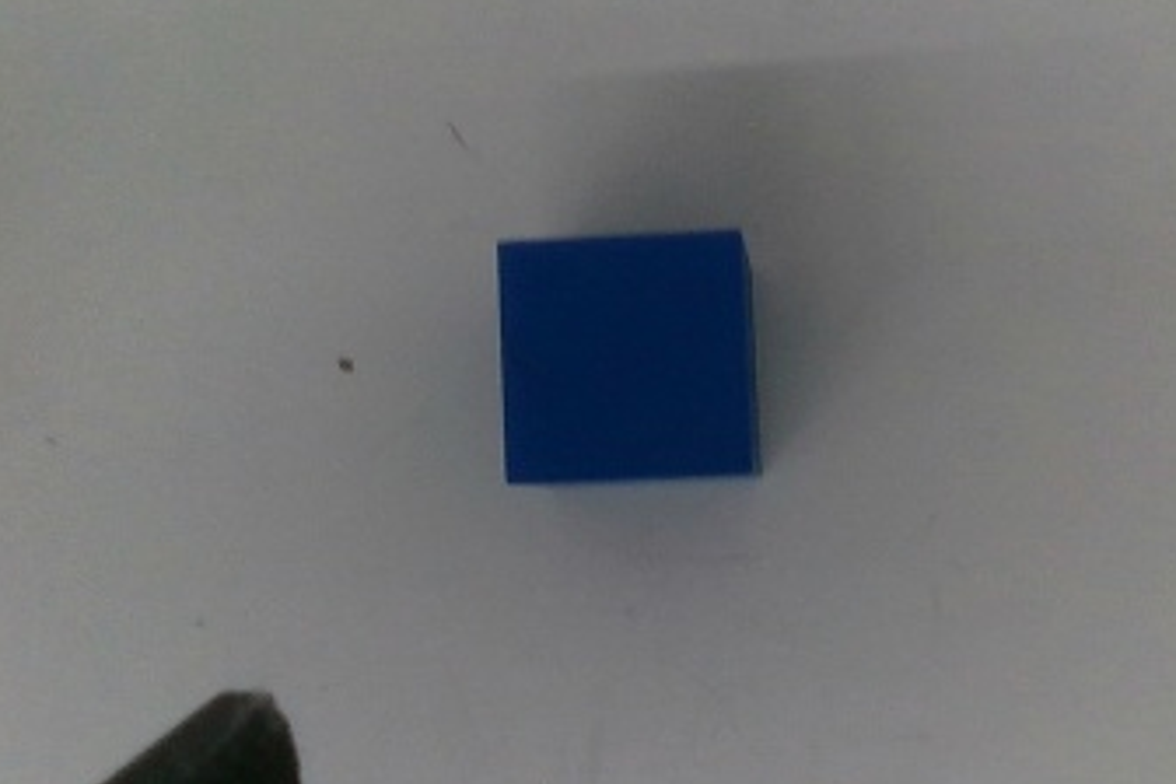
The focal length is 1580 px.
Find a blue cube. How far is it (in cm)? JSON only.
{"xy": [628, 306], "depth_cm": 31.2}
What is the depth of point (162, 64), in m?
0.38
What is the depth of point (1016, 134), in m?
0.36
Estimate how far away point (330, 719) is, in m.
0.36
